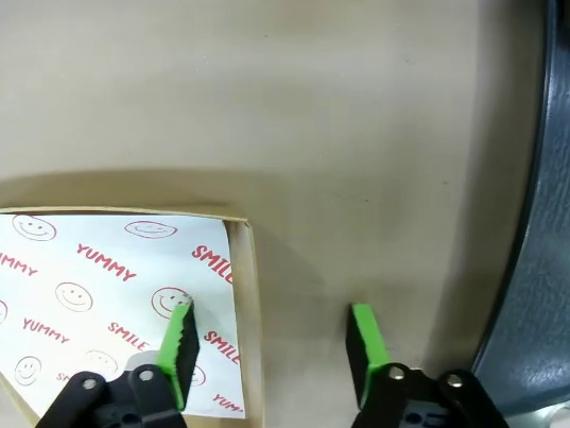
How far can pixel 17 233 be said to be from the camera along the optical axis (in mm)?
122

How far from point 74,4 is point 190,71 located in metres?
0.050

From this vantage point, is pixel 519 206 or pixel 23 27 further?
pixel 519 206

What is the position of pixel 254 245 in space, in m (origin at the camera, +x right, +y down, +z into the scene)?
(-0.011, 0.012, 0.141)

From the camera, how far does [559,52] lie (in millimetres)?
104

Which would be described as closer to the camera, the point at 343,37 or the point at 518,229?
the point at 343,37

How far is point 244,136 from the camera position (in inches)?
4.90

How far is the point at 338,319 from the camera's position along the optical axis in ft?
0.510

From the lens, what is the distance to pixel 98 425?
0.281 ft

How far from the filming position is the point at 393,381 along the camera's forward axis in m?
0.099

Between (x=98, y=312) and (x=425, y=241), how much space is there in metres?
0.140

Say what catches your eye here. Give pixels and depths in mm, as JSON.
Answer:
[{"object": "empty lined box", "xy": [84, 284], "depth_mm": 143}]

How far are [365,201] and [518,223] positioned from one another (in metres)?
0.067

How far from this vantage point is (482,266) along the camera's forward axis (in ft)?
0.475

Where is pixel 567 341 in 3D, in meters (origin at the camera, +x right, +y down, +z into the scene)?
(0.153, 0.067, 0.160)

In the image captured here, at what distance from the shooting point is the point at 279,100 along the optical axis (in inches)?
4.71

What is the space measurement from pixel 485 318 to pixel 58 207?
187 mm
